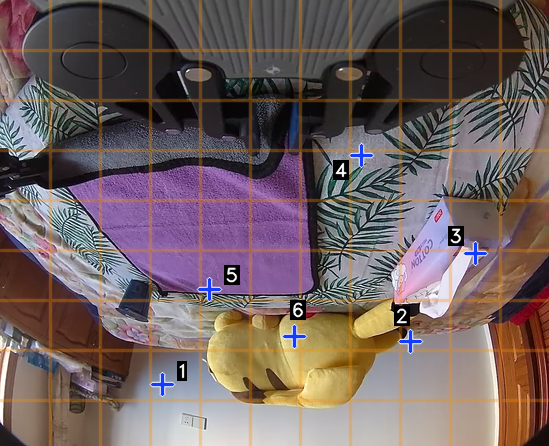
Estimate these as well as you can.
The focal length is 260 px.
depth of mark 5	40.3 centimeters
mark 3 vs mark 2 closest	mark 3
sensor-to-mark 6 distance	48.3 centimeters
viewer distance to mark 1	130.7 centimeters
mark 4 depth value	19.1 centimeters
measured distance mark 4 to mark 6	42.5 centimeters
